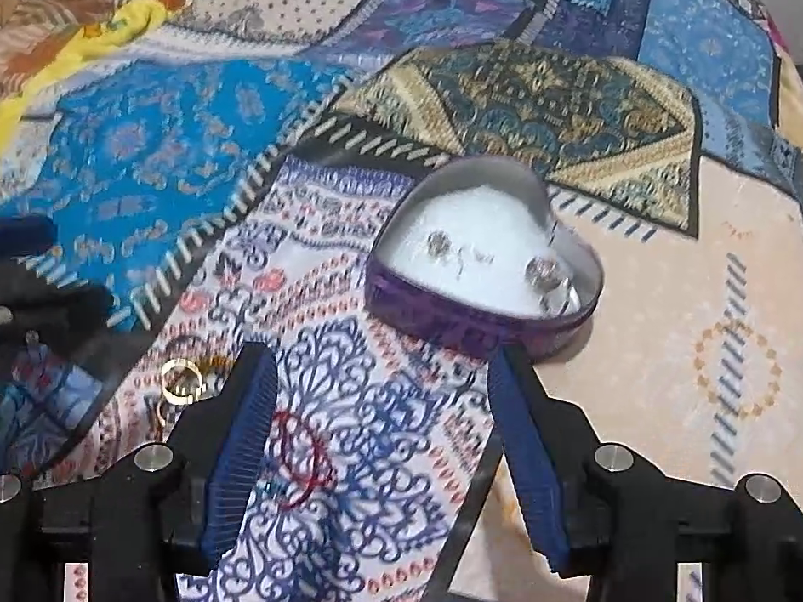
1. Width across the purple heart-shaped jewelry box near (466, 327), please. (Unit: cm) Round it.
From the image, the width of the purple heart-shaped jewelry box near (466, 327) is estimated at 10 cm.
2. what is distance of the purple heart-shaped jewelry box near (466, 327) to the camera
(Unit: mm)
Seen from the camera, the purple heart-shaped jewelry box near (466, 327) lies at a depth of 208 mm.
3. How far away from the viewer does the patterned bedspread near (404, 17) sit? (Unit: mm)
The z-distance from the camera to the patterned bedspread near (404, 17) is 548 mm.
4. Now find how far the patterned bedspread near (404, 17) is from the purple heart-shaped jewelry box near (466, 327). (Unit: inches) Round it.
The real-world distance between the purple heart-shaped jewelry box near (466, 327) and the patterned bedspread near (404, 17) is approximately 17 in.
